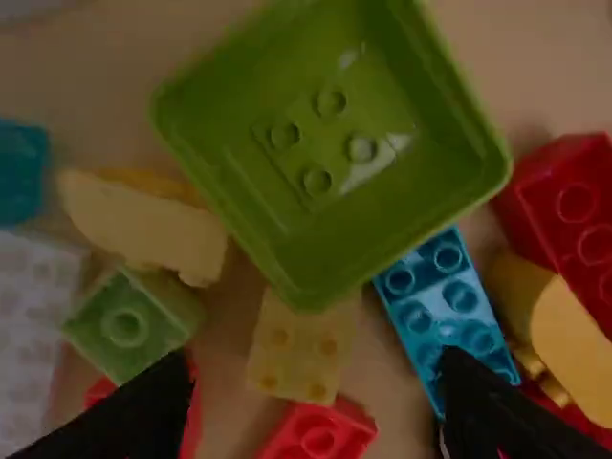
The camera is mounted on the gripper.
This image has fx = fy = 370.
Question: How far do I shift left or right to line up with the blue studded brick?
A) 4 cm right B) 4 cm left
Answer: A

Question: Is my hand nearer to the pale yellow studded block near (305, 348) or to the red studded block near (321, 430)?
A) the red studded block B) the pale yellow studded block
Answer: B

Question: How far is it from the fingertips to the open green plastic tub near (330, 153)?
A) 11 cm B) 6 cm
Answer: B

Question: Compute the distance along the gripper's forward axis from the finger tips to the blue studded brick.
A) 3 cm B) 7 cm
Answer: A

